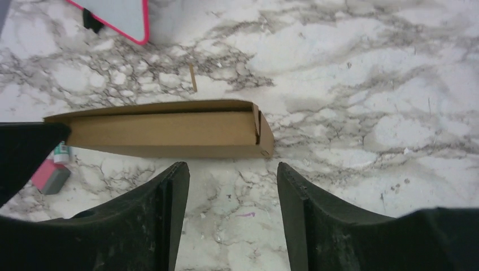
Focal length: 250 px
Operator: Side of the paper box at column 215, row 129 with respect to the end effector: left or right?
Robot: Left
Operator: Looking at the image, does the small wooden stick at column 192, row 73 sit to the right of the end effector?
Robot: Nope
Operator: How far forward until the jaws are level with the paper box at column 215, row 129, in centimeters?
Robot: ~6.0 cm
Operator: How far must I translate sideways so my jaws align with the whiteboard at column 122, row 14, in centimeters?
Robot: Left 17.0 cm
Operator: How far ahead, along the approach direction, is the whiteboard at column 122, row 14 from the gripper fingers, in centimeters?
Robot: ~28.8 cm
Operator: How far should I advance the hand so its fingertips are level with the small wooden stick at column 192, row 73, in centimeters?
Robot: ~23.9 cm
